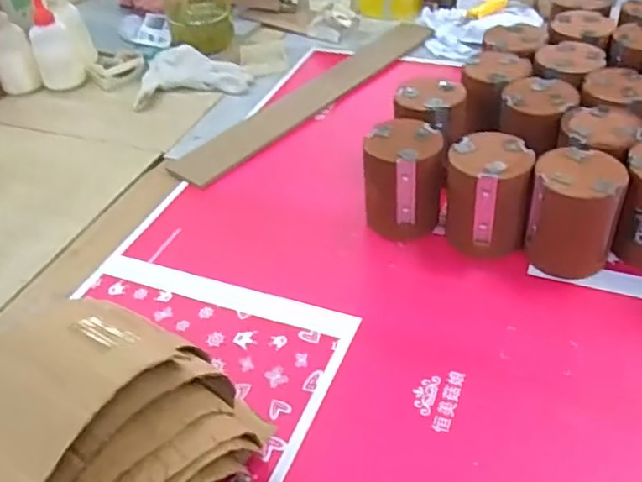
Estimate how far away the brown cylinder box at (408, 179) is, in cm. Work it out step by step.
Endpoints: (403, 118), (403, 241)
True size: about 12.8 cm
Apparent size = 241 - 118 = 123 px
Focal length: about 630 px
Distance from the camera = focal length * true size / apparent size = 630 * 12.8 / 123 = 65.6 cm
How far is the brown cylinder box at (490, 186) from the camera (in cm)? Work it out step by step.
Endpoints: (490, 132), (490, 257)
True size: about 12.5 cm
Apparent size = 257 - 132 = 125 px
Distance from the camera = focal length * true size / apparent size = 630 * 12.5 / 125 = 63.0 cm
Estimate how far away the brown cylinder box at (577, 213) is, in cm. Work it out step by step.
Endpoints: (576, 147), (576, 279)
True size: about 12.6 cm
Apparent size = 279 - 147 = 132 px
Distance from the camera = focal length * true size / apparent size = 630 * 12.6 / 132 = 60.1 cm
